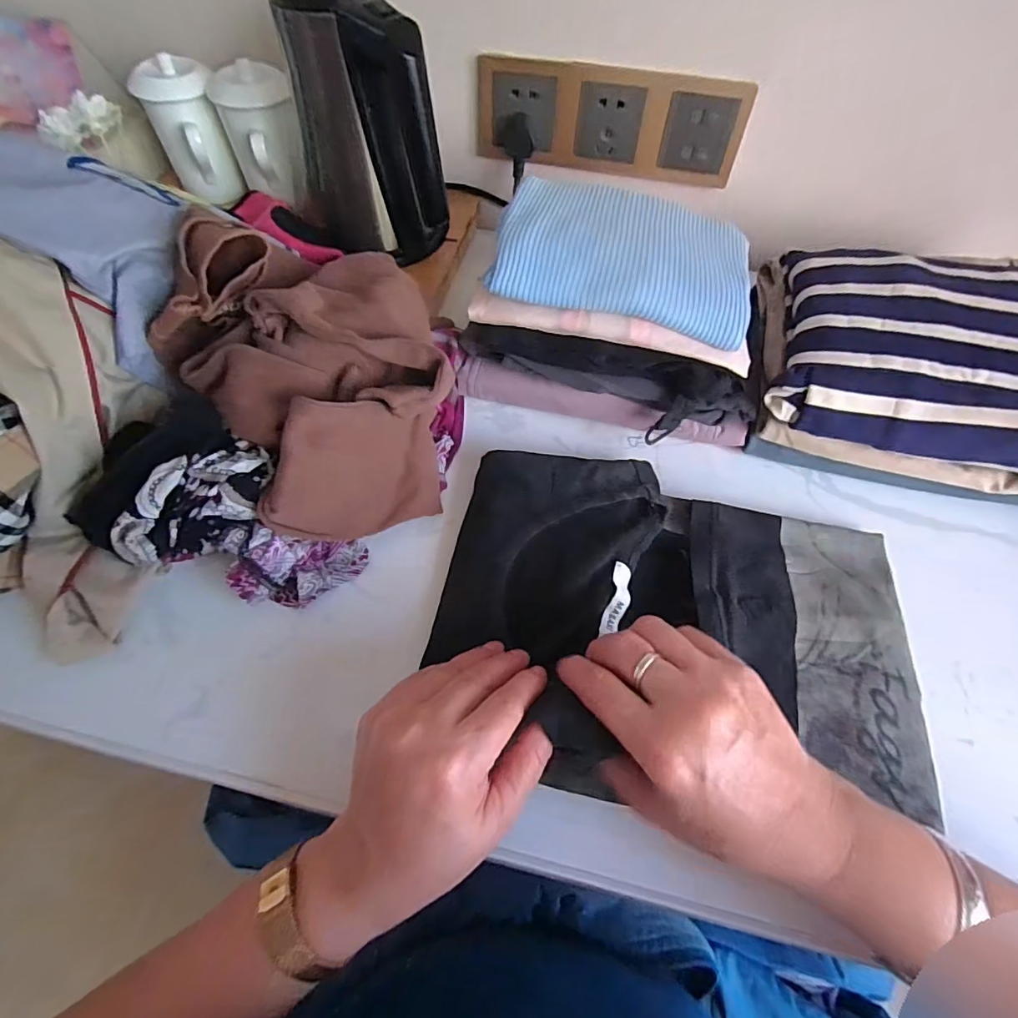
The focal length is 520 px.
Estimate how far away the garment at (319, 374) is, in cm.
38.4
